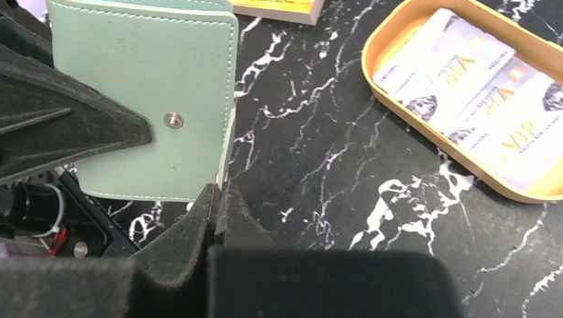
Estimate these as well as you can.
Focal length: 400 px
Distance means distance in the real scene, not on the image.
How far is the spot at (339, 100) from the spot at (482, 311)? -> 0.208 metres
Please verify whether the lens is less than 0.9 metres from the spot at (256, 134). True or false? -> true
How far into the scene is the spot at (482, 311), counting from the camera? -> 0.321 metres
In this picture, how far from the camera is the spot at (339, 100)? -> 0.391 metres
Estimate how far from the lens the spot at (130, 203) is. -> 0.449 metres
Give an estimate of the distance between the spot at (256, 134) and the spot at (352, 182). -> 0.109 metres
